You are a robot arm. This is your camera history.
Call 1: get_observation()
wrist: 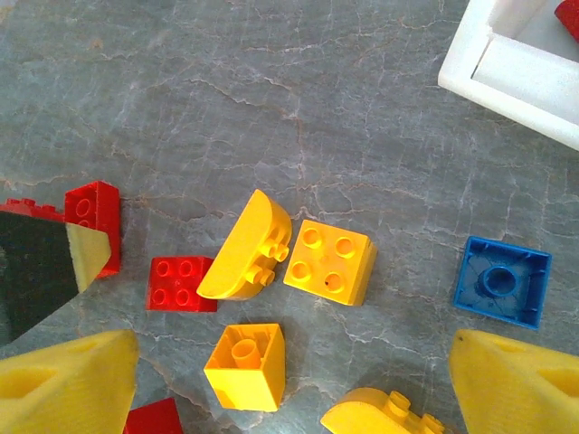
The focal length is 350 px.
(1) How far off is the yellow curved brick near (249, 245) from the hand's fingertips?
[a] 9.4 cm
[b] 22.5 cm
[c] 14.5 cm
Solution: [a] 9.4 cm
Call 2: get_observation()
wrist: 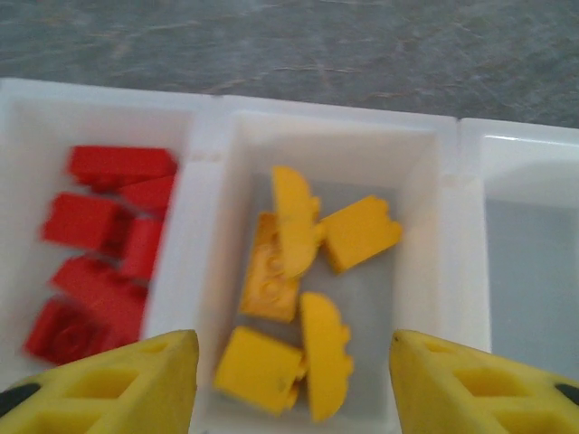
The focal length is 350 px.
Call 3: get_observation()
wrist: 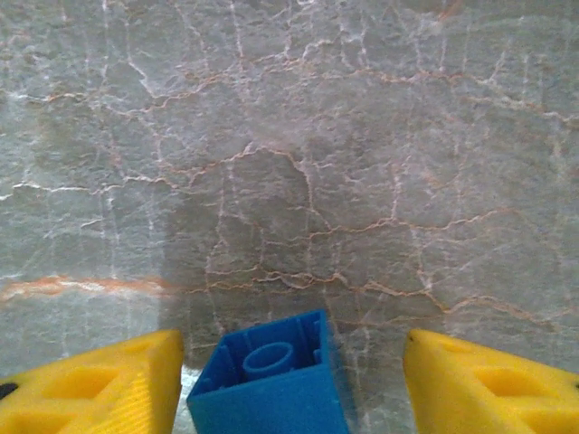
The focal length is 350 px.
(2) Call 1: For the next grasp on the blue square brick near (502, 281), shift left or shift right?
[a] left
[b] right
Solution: [b] right
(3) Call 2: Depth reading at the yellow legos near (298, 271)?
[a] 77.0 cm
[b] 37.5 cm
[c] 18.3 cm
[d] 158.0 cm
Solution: [c] 18.3 cm
